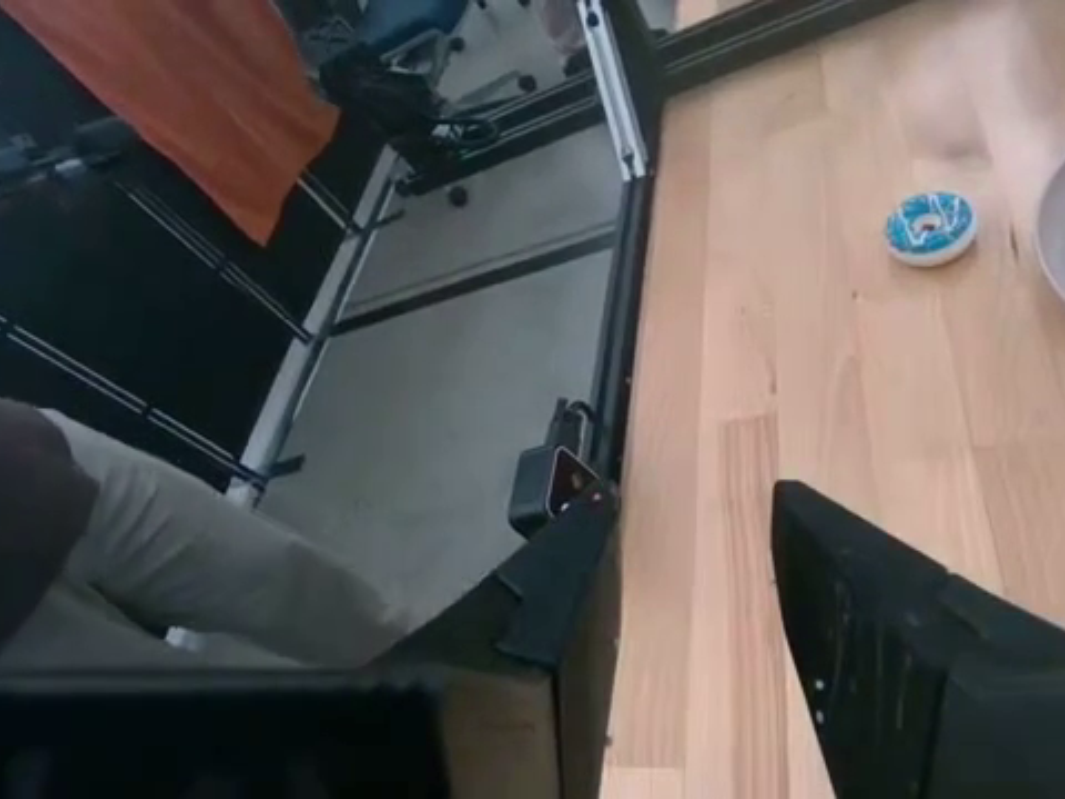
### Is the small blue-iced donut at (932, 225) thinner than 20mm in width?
No

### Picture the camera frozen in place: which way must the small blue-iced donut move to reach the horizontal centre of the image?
Left

